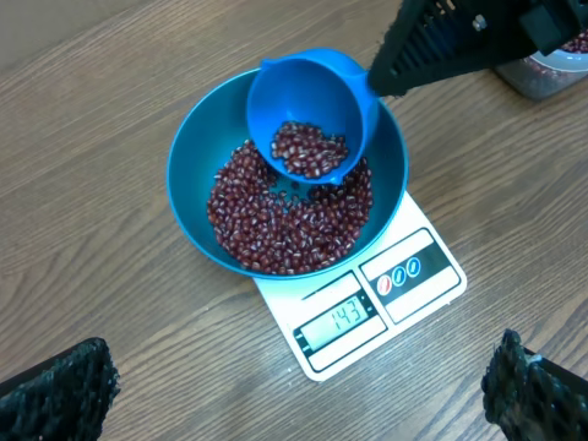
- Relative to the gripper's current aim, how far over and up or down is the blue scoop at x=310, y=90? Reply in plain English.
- To face the blue scoop at x=310, y=90 head-on, the hand should translate 2 mm right and 34 mm up.
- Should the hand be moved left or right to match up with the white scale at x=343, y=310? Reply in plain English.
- To reach the white scale at x=343, y=310, the hand has to go right.
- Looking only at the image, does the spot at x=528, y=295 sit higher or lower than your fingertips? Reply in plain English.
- In the image, the spot at x=528, y=295 appears higher than the fingertips.
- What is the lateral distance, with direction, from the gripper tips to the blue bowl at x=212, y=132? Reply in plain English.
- The lateral move that lines the hand up with the blue bowl at x=212, y=132 is 75 mm left.
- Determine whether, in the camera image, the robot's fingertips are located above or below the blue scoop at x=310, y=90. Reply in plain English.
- The robot's fingertips appear below the blue scoop at x=310, y=90 in the camera image.
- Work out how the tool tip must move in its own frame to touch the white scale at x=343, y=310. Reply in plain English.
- The hand-frame displacement from the fingertips to the white scale at x=343, y=310 is 29 mm right, 133 mm down and 185 mm forward.
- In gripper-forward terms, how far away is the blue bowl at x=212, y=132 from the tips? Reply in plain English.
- Depth-wise, along the approach, the blue bowl at x=212, y=132 lies in front of the fingers by 241 mm.
